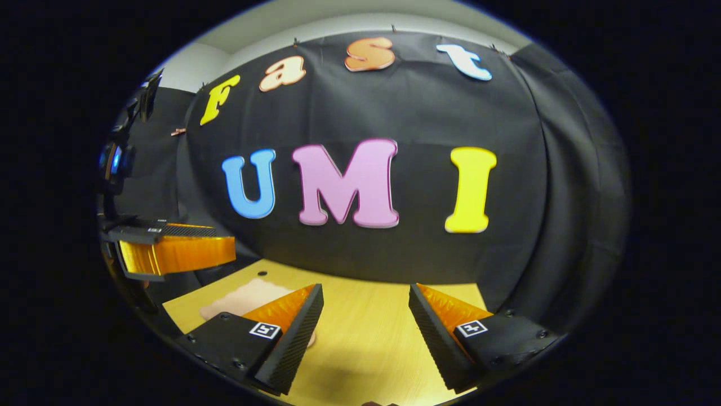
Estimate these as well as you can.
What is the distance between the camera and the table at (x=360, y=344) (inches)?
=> Approx. 14.6 in
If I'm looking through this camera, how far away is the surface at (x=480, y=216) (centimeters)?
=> Approx. 50.4 cm
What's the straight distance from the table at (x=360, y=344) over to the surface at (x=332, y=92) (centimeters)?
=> Approx. 92.8 cm
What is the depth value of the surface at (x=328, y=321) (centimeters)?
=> Approx. 47.5 cm
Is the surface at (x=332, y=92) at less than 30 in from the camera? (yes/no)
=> Yes
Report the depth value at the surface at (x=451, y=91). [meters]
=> Approx. 0.437 m
